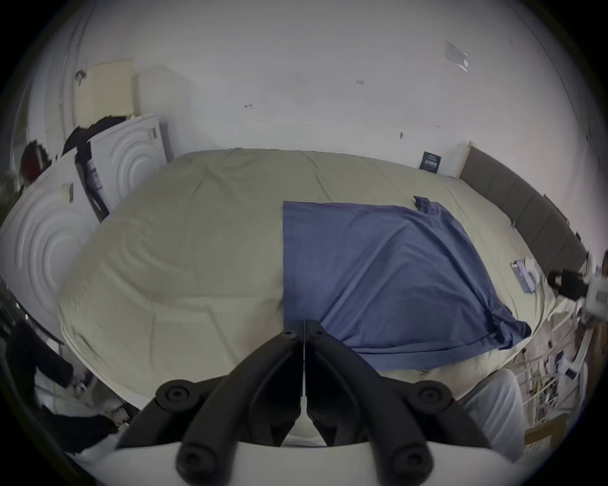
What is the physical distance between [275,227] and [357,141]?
36.09 inches

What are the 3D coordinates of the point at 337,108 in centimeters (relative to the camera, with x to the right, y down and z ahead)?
(19.0, -78.6, 84.2)

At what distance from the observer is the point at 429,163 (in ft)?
3.368

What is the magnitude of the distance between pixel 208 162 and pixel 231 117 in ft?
1.313

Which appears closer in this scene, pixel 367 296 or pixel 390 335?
pixel 390 335

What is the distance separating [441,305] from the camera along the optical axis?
0.931 feet

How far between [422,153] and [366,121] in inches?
18.97

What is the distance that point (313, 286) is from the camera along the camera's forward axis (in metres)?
0.307

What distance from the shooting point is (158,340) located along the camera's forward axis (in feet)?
0.655

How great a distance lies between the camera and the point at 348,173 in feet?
2.295

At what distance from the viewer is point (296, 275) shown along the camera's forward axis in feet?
1.056

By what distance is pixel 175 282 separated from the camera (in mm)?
283

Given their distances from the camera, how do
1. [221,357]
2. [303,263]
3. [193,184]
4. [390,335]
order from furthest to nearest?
[193,184], [303,263], [390,335], [221,357]

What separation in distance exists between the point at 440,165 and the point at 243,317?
1.543 metres

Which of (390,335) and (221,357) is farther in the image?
(390,335)

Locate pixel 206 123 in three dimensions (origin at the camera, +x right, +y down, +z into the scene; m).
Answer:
(-0.620, -0.764, 0.865)

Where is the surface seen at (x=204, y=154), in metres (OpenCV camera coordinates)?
(-0.566, -0.503, 0.836)

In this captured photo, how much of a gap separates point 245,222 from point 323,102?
894 millimetres

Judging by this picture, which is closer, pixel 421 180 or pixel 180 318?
pixel 180 318

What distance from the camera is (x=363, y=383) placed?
49 millimetres

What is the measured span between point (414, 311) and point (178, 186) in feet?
2.635

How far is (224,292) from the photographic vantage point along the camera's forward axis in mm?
283

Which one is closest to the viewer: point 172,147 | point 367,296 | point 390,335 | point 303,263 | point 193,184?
point 390,335
